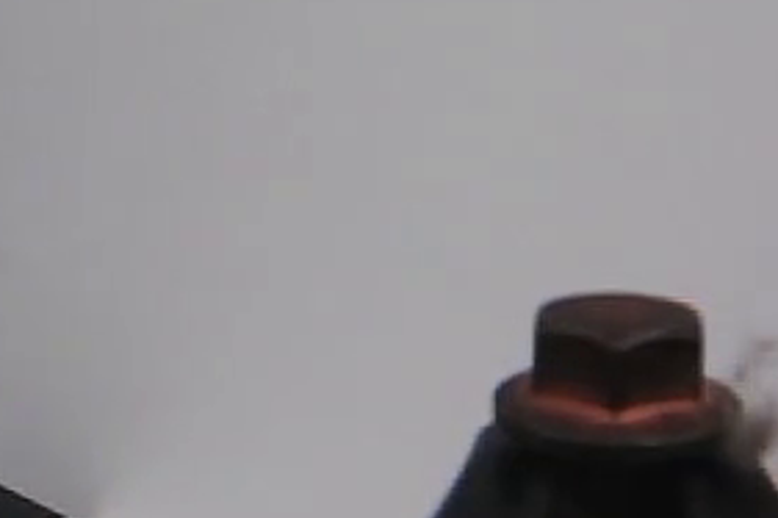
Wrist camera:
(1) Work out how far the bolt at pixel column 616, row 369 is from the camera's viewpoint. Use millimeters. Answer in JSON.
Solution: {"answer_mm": 105}
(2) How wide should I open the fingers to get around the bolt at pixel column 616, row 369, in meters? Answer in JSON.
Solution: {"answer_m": 0.014}
